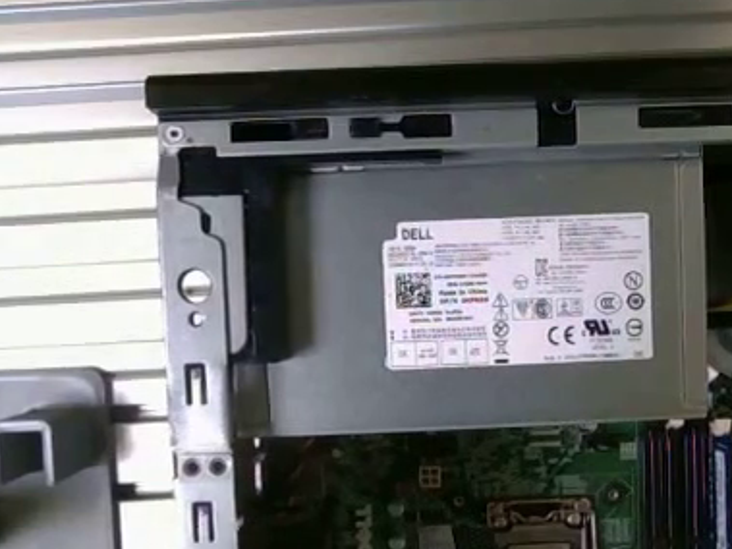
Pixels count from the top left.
The paper label is roughly 4.3 cm across.
The camera sees the power supply at a depth of 22.3 cm.
Seen from the camera, the paper label lies at a depth of 22.3 cm.
At full length, the paper label measures close to 7.9 cm.
